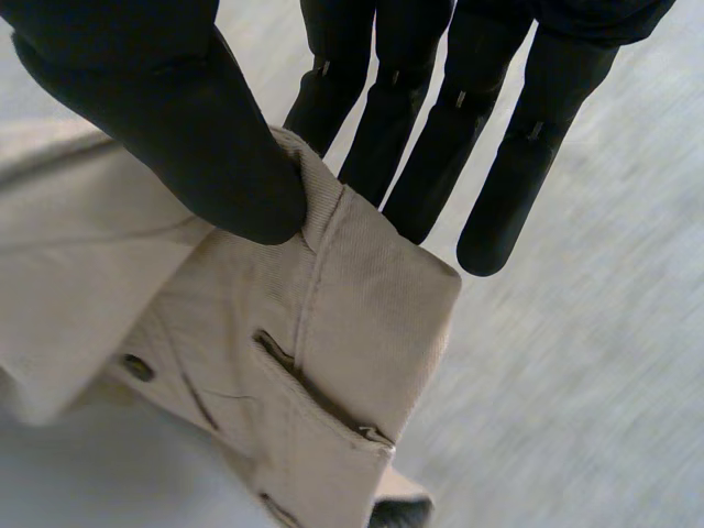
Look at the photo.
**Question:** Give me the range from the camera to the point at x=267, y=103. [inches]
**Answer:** The point at x=267, y=103 sits about 23.8 in away.

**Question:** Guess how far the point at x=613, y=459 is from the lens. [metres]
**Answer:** Approximately 0.490 m.

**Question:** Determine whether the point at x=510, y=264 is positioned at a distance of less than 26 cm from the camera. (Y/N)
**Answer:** N.

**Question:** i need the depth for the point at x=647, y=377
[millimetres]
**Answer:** Looks like 500 mm.

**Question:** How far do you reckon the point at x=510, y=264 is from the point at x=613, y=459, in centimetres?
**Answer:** About 24.8 cm, straight-line.

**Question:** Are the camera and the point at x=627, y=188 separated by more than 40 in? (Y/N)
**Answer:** N.

